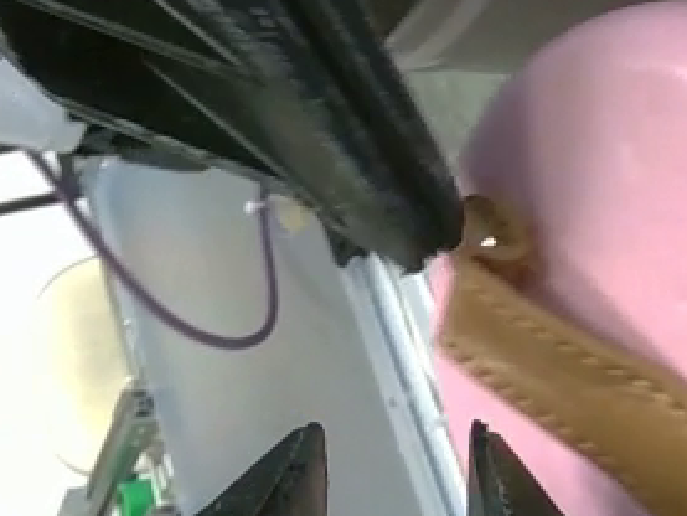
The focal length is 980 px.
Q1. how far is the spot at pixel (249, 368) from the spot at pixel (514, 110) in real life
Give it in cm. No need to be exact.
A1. 58 centimetres

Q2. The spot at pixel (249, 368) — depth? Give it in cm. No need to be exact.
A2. 72 centimetres

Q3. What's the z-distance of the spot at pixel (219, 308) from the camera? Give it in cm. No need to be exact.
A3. 75 centimetres

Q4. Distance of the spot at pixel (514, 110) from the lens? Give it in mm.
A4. 158 millimetres

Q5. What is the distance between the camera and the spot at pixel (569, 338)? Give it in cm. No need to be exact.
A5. 14 centimetres

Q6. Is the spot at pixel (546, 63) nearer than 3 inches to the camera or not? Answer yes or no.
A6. no

